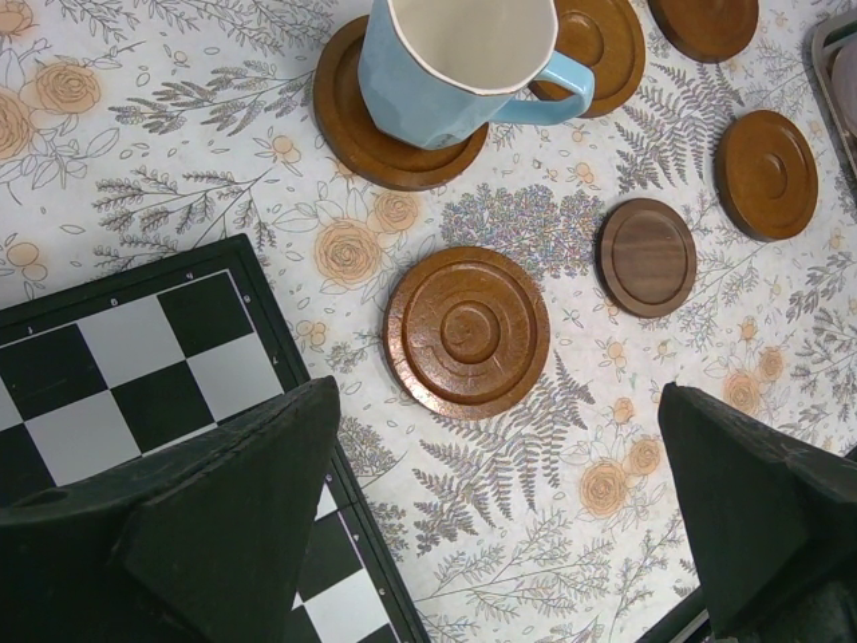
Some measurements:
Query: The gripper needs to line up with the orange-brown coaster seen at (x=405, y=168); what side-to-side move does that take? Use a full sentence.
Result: The sideways correction needed to align the end effector with the orange-brown coaster seen at (x=405, y=168) is 2.4 in left.
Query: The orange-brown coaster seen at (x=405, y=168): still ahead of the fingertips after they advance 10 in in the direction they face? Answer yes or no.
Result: No
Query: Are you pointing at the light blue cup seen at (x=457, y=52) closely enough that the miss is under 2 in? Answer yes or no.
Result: Yes
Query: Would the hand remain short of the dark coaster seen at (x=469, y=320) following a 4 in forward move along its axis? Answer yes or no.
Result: Yes
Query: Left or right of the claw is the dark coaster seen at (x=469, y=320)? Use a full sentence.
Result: Horizontally, the dark coaster seen at (x=469, y=320) is offset from the gripper to the left.
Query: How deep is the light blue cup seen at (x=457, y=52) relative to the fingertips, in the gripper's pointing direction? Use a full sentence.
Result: Projected onto the approach axis, the distance from the fingertips to the light blue cup seen at (x=457, y=52) comes to 9.3 in.
